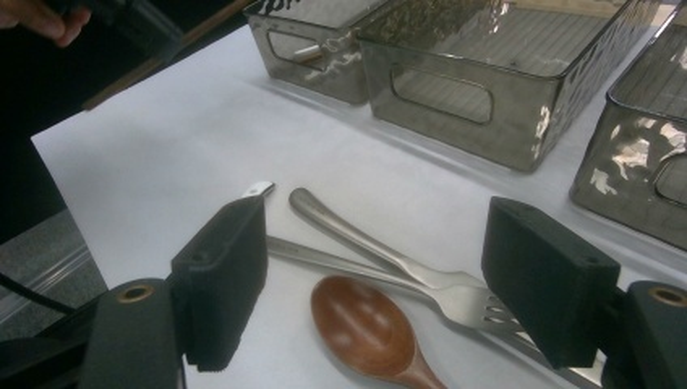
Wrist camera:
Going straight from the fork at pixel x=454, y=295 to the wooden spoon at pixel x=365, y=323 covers 5.5 centimeters.
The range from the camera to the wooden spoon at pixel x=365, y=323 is 17.8 centimeters.
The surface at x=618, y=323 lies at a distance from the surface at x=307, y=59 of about 33.6 centimeters.
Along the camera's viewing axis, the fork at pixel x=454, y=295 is 19.7 centimeters out.
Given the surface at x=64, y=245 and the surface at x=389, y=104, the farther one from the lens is the surface at x=64, y=245.
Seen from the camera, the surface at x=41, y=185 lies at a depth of 118.6 centimeters.
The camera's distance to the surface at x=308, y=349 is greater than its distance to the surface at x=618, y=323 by 13.3 centimeters.
